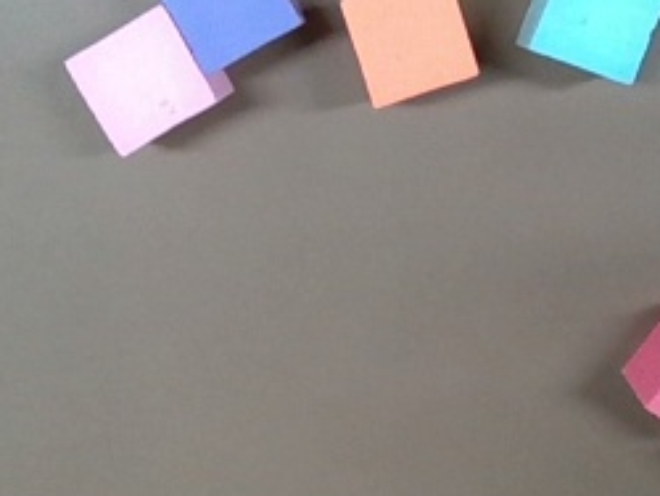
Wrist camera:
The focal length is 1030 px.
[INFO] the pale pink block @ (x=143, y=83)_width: 6.1 cm
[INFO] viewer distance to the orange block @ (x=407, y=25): 53.9 cm
